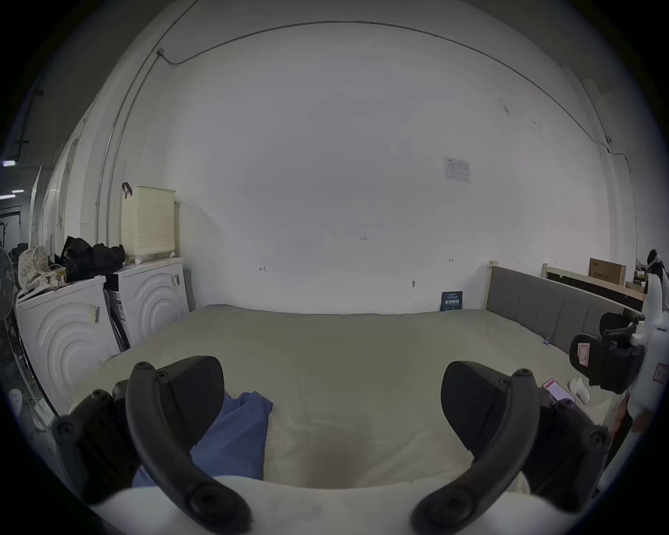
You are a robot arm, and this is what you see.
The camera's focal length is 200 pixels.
**Question:** How far does the camera sit from the surface at (267,344), in centimetres? Leave out the unit.
**Answer:** 78.5

**Question:** What's the 3D distance the surface at (276,182) to the surface at (317,252), in centimetres? Leave out the unit.
**Answer:** 51.6

**Question:** The surface at (317,252) is how far from the camera, in centimetres? Leave out the unit.
**Answer:** 119.4

**Question:** What is the direct line distance between the surface at (409,135) and the surface at (272,279), in centimetres? Leave out the unit.
**Answer:** 131.8

**Question:** quick check: the surface at (432,403) or the surface at (276,182) closer to cam?
**Answer:** surface at (432,403)

